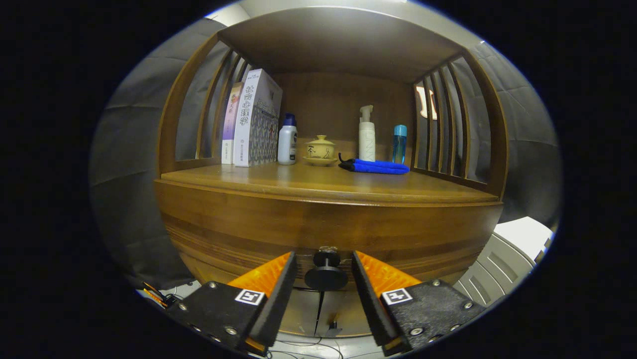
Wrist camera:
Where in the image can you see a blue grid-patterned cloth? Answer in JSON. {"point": null}
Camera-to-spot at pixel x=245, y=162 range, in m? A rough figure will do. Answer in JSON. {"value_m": 0.29}
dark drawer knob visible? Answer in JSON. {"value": true}
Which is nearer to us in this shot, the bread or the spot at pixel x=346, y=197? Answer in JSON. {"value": null}
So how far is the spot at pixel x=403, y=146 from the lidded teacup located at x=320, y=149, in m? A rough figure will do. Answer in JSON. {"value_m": 0.22}
